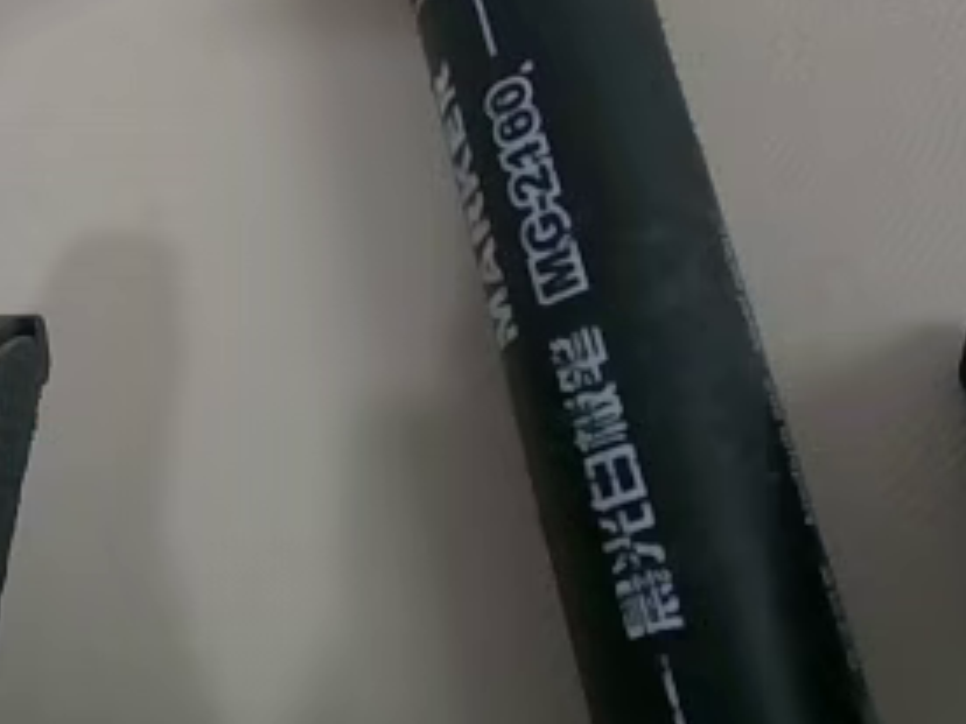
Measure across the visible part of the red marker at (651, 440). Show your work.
Actual size: about 1.8 cm
Edge pixels: (528, 476), (777, 405)
Apparent size = sqrt((777 - 528)^2 + (476 - 405)^2) = 259 px
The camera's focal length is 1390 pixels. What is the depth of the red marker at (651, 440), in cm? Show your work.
Distance = focal length * actual size / apparent size = 1390 * 1.8 / 259 = 9.7 cm
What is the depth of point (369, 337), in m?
0.112
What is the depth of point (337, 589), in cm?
10.6
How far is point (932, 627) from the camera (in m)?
0.098
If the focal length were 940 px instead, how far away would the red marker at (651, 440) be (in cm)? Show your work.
Distance = focal length * actual size / apparent size = 940 * 1.8 / 259 = 6.5 cm
